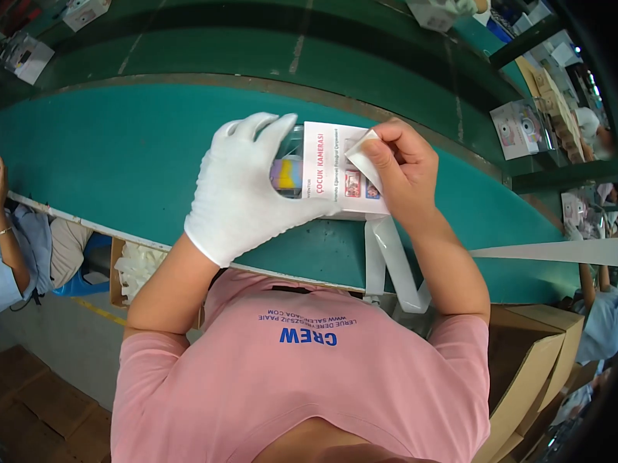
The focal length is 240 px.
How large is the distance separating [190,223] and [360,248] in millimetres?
279

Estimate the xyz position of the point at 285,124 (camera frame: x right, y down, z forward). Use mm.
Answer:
(-21, -105, 214)

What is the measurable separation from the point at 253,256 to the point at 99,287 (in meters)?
0.899

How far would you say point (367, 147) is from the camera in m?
0.189

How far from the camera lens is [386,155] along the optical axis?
0.193m

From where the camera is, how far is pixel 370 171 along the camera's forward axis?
0.215m

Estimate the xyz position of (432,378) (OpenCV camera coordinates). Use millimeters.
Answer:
(138, 156, 193)

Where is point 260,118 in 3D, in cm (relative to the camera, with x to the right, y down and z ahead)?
(-4.7, -11.7, 22.0)

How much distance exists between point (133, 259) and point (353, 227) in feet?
2.498

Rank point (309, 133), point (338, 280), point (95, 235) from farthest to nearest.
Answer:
point (95, 235), point (338, 280), point (309, 133)

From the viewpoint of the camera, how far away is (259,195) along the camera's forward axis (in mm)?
205

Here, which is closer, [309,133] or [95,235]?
[309,133]

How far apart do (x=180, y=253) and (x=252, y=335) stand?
0.380 feet

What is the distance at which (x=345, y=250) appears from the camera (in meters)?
0.392

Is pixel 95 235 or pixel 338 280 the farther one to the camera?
pixel 95 235

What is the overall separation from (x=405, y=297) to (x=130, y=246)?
836 millimetres

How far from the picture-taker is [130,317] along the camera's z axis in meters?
0.242

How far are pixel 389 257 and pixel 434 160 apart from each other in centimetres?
18.4

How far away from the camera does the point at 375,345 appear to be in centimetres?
23.2

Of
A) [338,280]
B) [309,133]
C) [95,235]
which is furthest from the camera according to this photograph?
[95,235]

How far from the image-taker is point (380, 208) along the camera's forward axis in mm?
248

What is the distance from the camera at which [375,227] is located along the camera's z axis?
1.071 ft
